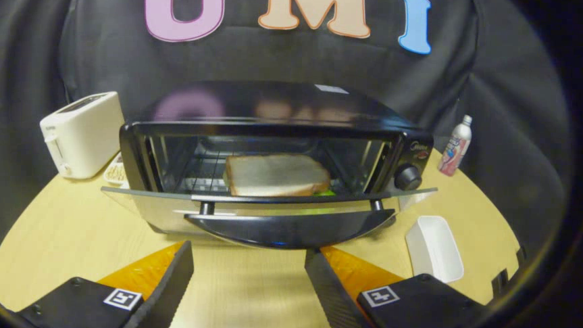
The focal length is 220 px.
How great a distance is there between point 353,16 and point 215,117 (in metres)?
0.653

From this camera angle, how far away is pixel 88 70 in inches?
17.56

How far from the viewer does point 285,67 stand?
60.6 centimetres

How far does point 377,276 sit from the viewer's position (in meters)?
0.096

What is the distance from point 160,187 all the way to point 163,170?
0.021 m

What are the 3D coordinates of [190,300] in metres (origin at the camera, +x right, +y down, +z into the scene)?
(-0.103, 0.179, 0.184)

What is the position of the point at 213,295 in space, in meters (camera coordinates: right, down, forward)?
(-0.080, 0.173, 0.198)

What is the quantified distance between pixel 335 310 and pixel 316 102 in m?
0.235

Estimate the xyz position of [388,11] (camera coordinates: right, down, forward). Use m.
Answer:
(0.364, -0.572, 0.520)

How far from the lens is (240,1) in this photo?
447mm

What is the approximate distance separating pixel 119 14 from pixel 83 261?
769 mm

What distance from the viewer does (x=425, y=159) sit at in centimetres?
23.0

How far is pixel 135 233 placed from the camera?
239mm

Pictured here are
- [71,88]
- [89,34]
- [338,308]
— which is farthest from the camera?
[71,88]

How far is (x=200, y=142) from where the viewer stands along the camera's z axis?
1.278 ft

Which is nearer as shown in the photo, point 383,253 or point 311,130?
point 311,130

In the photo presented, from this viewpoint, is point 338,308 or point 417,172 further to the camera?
point 417,172

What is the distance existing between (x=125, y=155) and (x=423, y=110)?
3.233ft

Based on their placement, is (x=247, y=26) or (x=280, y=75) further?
(x=280, y=75)

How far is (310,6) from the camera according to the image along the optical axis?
489 mm

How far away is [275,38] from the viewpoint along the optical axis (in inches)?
21.35

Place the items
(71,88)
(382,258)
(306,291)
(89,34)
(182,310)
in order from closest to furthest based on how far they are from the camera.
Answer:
1. (182,310)
2. (306,291)
3. (382,258)
4. (89,34)
5. (71,88)

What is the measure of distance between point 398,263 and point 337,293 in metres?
0.258
